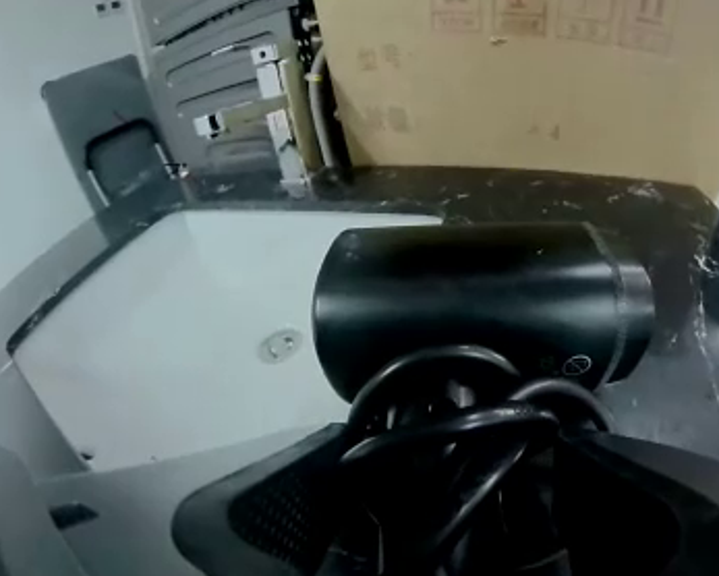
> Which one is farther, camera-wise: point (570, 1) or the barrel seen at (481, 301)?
Point (570, 1) is further away.
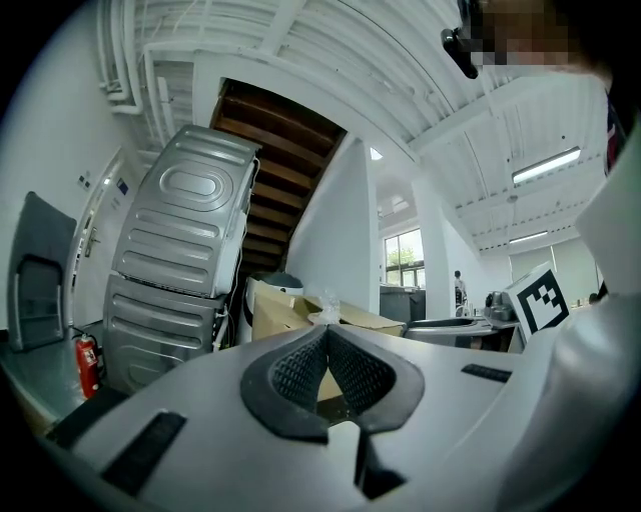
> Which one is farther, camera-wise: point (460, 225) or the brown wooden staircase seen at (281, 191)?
Point (460, 225) is further away.
